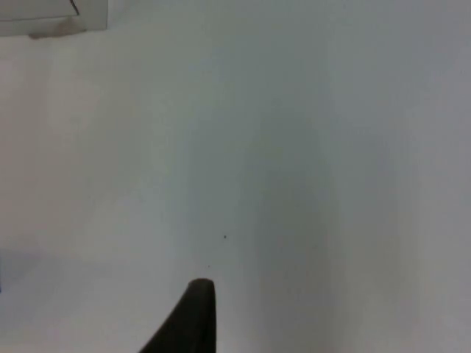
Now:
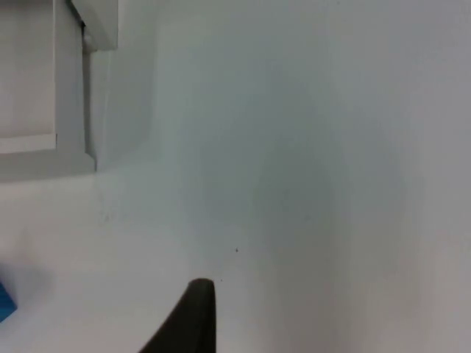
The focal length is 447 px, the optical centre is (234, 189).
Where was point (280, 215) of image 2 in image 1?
[269, 205]
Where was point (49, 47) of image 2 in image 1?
[36, 25]
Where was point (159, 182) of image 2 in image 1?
[147, 169]
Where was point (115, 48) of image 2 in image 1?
[104, 28]
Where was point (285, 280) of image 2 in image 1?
[272, 271]
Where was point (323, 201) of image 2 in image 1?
[313, 192]
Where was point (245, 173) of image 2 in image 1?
[235, 162]
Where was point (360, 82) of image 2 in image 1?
[354, 73]
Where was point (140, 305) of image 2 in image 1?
[125, 293]
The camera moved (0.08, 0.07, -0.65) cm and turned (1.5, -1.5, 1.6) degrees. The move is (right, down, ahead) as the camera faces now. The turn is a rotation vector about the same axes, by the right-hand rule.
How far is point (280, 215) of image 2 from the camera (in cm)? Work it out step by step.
Match in image 1: (269, 205)
Lens distortion: small
Without the rotation = (269, 205) rotated by (-1.5, 1.5, -1.6) degrees = (281, 216)
Disparity in x = 281 - 280 = 1 px, too small to triangulate
Depth: about 37.2 cm
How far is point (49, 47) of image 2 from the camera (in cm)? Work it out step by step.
Match in image 1: (36, 25)
Lens distortion: small
Without the rotation = (36, 25) rotated by (-1.5, 1.5, -1.6) degrees = (47, 45)
Disparity in x = 47 - 49 = -2 px, too small to triangulate
Depth: about 41.6 cm
